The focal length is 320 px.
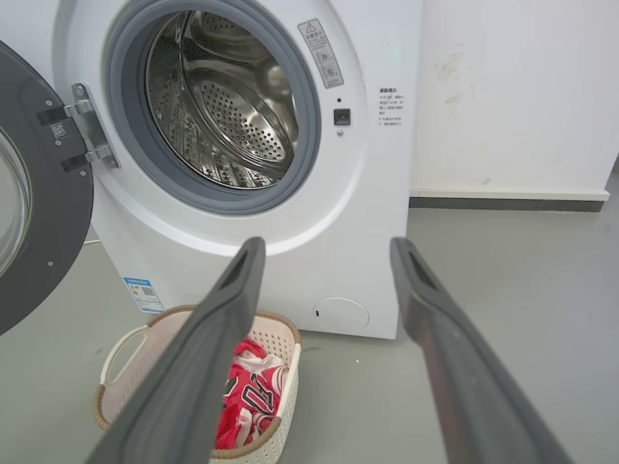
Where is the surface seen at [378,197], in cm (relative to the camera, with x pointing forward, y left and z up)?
(46.7, -10.1, 5.1)

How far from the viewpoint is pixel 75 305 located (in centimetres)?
88.4

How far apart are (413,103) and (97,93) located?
0.477 meters

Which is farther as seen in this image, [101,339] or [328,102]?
[101,339]

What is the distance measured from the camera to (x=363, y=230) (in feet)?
1.665

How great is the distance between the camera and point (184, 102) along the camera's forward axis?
84.5 centimetres

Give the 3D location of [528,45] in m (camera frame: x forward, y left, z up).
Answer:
(0.784, -0.568, 0.487)

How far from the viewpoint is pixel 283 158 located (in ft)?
2.859

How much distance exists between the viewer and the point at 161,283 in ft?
2.293

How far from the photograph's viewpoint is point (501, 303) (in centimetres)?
73.6

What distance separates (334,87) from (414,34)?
113mm

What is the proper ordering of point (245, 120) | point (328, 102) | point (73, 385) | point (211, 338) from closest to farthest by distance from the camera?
point (211, 338) < point (328, 102) < point (73, 385) < point (245, 120)

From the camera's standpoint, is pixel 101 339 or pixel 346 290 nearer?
pixel 346 290

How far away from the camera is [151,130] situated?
1.877ft

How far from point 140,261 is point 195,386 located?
69.2 centimetres

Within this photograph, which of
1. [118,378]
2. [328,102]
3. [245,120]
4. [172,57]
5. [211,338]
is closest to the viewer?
[211,338]

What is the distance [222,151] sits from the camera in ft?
2.915

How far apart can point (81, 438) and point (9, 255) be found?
1.207 ft

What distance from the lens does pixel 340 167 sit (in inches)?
18.62

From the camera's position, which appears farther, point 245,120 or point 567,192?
point 567,192

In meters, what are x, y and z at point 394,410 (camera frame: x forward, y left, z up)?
(0.565, -0.151, -0.321)

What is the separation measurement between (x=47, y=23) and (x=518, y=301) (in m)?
1.018

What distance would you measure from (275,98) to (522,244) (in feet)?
2.648
